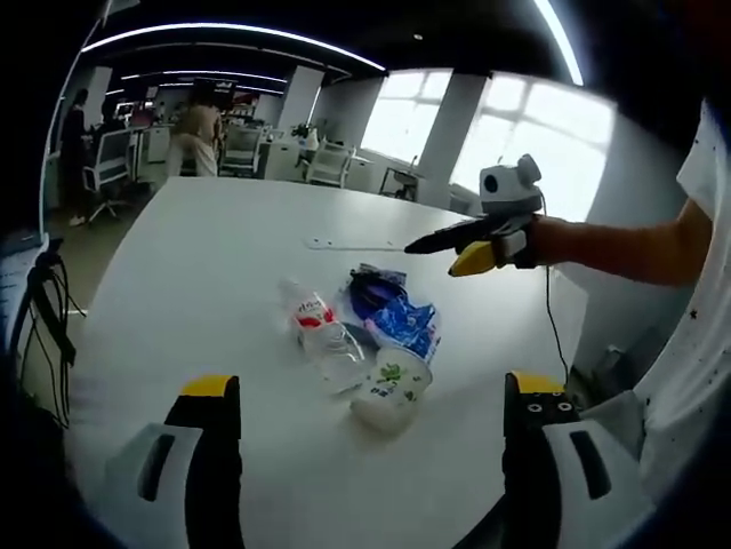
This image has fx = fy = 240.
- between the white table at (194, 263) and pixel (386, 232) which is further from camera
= pixel (386, 232)
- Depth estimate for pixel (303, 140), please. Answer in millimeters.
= 2964
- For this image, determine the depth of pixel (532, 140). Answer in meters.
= 1.906
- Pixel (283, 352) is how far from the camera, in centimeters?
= 27.5
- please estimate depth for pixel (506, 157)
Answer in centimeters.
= 221.0
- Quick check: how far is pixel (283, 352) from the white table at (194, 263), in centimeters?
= 24.6
